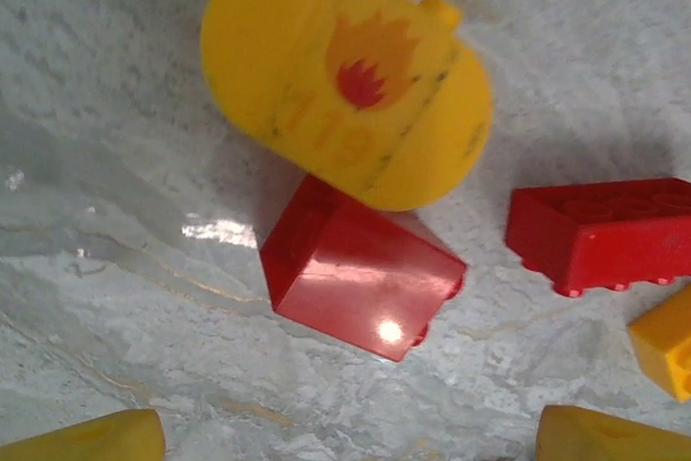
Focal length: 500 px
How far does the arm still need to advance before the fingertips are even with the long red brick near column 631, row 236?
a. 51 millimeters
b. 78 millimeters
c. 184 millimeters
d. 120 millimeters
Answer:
a.
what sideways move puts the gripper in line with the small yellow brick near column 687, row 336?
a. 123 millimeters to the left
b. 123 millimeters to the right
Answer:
b.
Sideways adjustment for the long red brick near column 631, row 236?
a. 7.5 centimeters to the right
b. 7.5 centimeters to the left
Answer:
a.
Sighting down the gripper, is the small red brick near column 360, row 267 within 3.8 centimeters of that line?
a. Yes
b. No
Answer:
a.
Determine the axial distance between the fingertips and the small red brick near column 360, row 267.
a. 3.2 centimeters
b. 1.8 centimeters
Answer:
a.
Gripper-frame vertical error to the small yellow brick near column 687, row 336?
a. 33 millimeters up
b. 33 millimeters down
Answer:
b.
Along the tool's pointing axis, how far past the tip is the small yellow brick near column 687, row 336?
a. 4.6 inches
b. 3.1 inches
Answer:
b.
